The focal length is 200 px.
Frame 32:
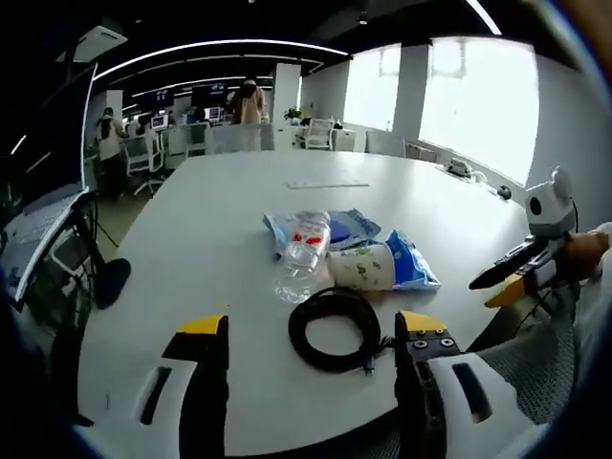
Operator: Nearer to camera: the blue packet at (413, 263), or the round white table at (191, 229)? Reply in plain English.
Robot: The blue packet is in front.
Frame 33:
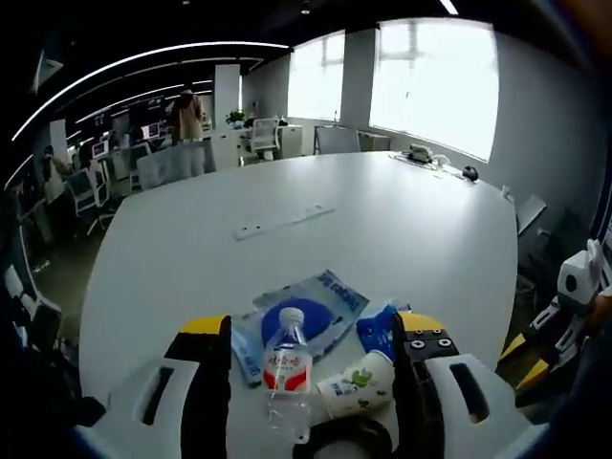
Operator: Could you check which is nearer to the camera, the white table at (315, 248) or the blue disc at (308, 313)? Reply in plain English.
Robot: I'd say the blue disc.
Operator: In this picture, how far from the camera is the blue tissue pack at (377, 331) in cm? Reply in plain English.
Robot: Roughly 26.4 cm from the viewpoint.
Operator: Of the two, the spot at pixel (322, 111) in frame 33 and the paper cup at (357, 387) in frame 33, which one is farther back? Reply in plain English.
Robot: The spot at pixel (322, 111) in frame 33, by depth.
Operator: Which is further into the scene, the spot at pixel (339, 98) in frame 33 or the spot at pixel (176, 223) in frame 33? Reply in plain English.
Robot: The spot at pixel (339, 98) in frame 33 sits farther back.
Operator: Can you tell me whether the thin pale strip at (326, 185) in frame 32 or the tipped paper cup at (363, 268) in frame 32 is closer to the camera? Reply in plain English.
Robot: The tipped paper cup is closer.
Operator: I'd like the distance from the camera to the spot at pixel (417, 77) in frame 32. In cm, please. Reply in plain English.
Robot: It's roughly 217.1 cm from the lens.
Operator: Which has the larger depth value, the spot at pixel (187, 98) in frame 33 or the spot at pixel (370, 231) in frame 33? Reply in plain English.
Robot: The spot at pixel (187, 98) in frame 33, I'd say.
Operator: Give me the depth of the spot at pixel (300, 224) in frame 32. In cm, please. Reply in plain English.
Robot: Roughly 31.8 cm.
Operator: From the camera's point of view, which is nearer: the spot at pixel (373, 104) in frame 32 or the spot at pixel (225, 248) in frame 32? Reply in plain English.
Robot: It looks like the spot at pixel (225, 248) in frame 32 is nearer.
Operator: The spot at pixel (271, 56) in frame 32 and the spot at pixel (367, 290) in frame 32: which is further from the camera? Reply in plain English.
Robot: The spot at pixel (271, 56) in frame 32, by depth.
